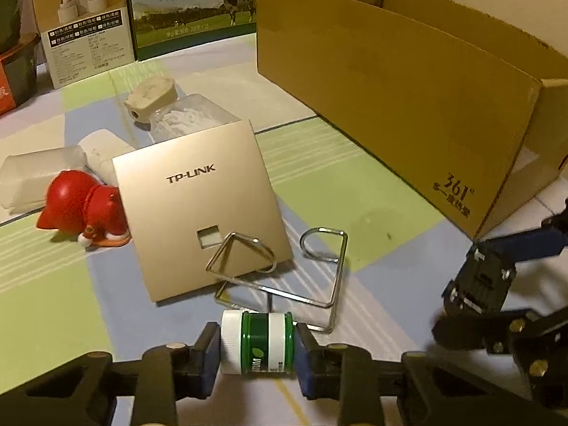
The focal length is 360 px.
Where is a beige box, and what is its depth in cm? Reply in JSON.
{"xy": [195, 187], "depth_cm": 20.0}
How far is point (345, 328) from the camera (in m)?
0.19
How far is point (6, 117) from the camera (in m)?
0.38
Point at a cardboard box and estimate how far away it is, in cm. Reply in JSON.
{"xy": [459, 100], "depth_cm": 19.2}
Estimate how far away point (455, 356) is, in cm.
17.3
